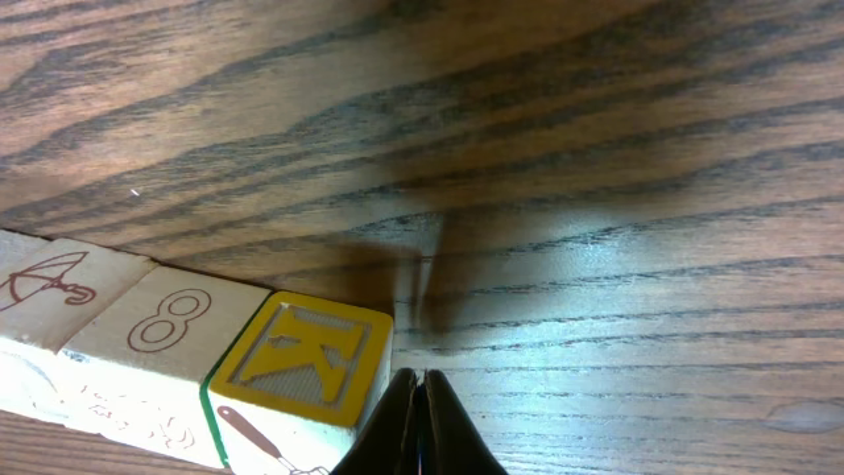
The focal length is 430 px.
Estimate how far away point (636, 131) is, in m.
0.067
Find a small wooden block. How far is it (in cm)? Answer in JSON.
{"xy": [141, 356], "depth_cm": 8.4}
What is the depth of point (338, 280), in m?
0.098
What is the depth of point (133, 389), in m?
0.085
